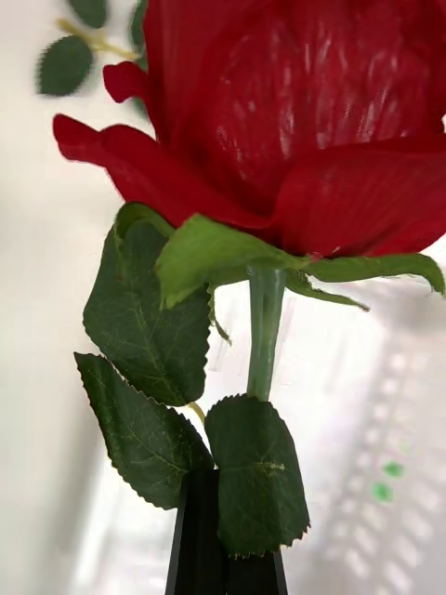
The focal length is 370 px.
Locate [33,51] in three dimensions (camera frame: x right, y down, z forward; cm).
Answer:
(-12.2, -16.4, 24.0)

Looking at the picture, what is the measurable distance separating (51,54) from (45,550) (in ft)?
1.239

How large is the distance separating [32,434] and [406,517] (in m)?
0.315

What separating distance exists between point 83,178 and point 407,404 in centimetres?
32.9

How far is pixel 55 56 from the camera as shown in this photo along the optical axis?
0.789ft

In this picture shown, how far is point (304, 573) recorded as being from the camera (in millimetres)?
355

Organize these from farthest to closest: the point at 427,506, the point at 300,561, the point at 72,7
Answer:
the point at 300,561 > the point at 427,506 > the point at 72,7

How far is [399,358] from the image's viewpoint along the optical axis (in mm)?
338

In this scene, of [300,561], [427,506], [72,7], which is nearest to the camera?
[72,7]

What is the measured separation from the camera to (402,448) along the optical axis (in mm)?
320

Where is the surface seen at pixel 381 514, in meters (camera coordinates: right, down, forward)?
(0.148, 0.196, 0.328)

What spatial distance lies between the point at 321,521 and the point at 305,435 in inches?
3.72

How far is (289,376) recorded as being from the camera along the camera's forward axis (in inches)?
12.51

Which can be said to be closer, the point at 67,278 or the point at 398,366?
the point at 67,278

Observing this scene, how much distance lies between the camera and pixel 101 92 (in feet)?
0.830

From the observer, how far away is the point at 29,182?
0.252 meters

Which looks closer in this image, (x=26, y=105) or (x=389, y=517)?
(x=26, y=105)

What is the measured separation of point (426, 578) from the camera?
277mm

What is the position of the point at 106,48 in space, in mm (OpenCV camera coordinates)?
(-76, -171, 247)

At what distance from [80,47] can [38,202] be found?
107mm

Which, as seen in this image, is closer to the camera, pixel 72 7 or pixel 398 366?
pixel 72 7

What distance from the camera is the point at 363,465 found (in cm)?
34.3
